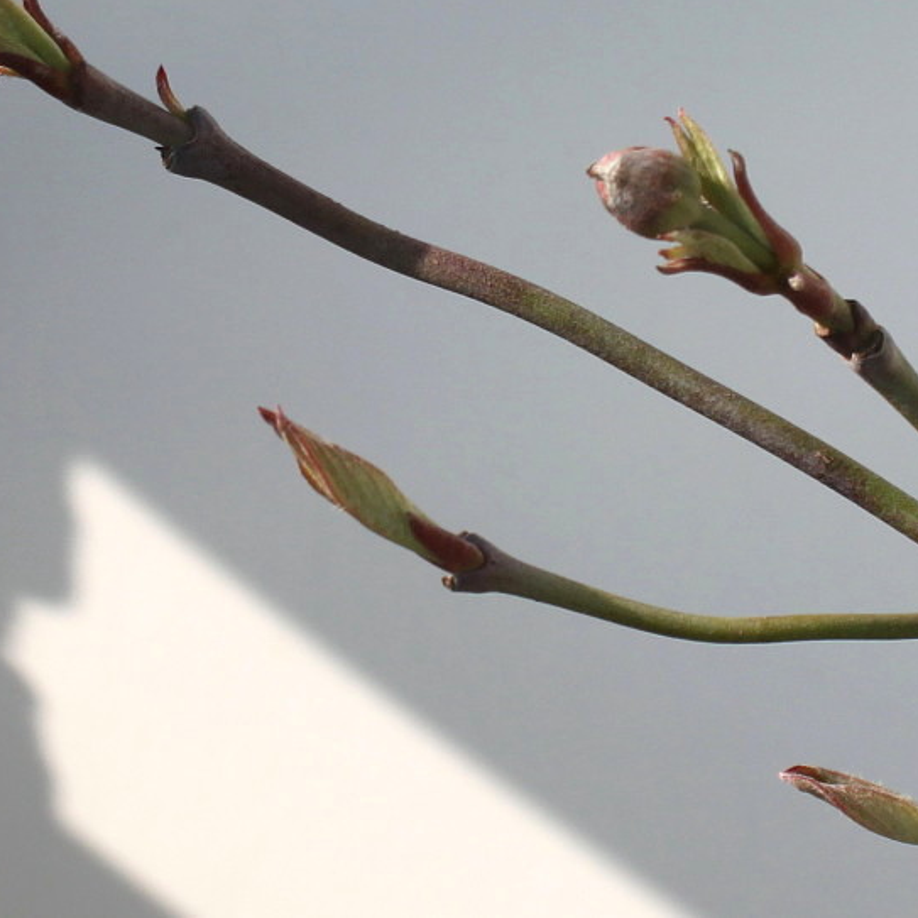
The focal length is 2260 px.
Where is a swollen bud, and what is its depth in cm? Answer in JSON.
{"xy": [697, 210], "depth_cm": 15.1}
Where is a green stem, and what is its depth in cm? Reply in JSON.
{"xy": [590, 338], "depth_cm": 15.9}
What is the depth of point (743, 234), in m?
0.155
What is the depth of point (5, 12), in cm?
15.9
